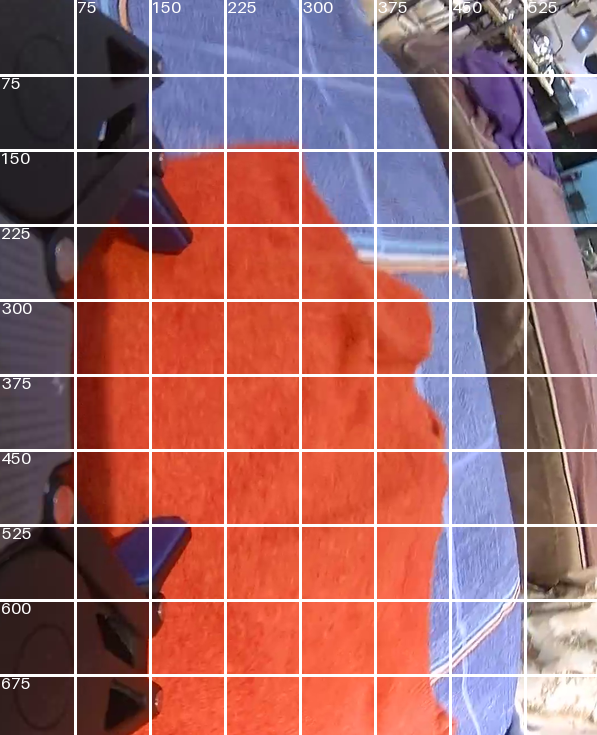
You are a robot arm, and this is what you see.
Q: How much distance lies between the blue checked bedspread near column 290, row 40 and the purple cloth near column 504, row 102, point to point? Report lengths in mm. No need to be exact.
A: 564 mm.
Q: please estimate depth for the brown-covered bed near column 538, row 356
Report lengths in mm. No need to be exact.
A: 596 mm.
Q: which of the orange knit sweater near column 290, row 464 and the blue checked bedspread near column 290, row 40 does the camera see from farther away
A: The blue checked bedspread.
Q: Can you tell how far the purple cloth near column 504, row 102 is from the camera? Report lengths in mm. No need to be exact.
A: 589 mm.
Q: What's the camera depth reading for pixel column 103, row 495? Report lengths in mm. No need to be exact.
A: 117 mm.
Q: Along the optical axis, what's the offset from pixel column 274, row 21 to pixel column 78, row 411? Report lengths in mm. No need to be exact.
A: -121 mm.
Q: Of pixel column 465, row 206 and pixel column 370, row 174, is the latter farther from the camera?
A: No.
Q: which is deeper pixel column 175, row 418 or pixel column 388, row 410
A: Pixel column 388, row 410.
